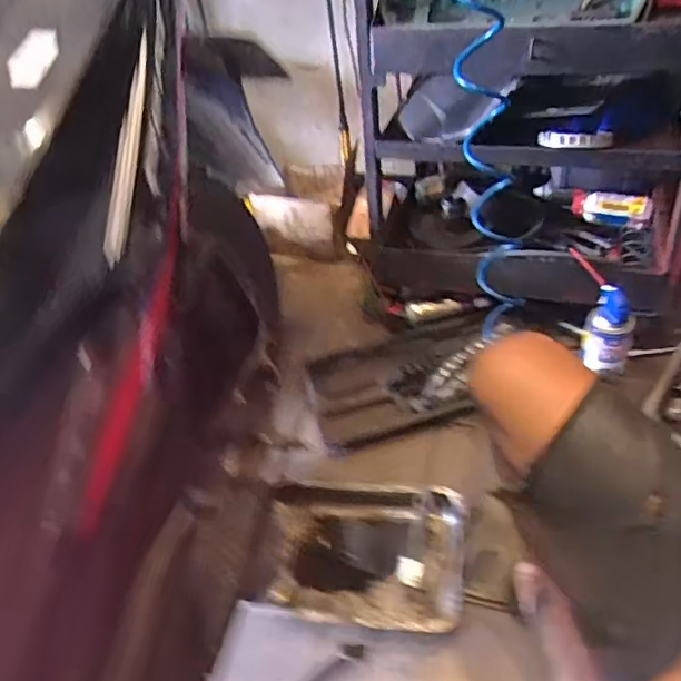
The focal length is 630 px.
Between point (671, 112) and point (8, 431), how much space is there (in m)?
0.999

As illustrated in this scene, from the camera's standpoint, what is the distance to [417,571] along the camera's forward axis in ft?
2.940

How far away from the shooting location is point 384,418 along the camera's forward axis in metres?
1.082

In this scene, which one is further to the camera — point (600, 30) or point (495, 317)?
point (495, 317)

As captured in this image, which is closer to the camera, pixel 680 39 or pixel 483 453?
pixel 680 39

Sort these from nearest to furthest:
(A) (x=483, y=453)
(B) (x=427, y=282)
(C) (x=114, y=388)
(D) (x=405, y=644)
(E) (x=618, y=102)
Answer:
1. (C) (x=114, y=388)
2. (D) (x=405, y=644)
3. (E) (x=618, y=102)
4. (A) (x=483, y=453)
5. (B) (x=427, y=282)

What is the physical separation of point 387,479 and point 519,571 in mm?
277

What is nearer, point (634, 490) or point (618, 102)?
point (634, 490)

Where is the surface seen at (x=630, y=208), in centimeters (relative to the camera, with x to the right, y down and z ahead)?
(58.7, -26.7, 125.4)

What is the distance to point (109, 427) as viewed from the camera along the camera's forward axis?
0.579 metres

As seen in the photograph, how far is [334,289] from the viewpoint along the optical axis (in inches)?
55.72

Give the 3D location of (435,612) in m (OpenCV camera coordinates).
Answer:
(0.129, 0.368, 0.859)

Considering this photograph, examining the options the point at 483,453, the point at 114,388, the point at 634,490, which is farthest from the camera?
the point at 483,453

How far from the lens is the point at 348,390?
1.200m

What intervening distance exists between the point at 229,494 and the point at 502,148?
693 millimetres

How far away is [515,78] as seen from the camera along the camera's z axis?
0.929 metres

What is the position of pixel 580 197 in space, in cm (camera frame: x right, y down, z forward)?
(50.6, -30.1, 130.9)

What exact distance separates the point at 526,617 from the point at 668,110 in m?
0.777

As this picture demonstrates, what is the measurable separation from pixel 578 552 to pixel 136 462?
40.5 cm

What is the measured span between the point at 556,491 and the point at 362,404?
2.080ft

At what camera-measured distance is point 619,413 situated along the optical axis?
1.731 feet

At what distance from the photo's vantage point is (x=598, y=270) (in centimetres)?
107.2

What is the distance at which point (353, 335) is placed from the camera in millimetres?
1312
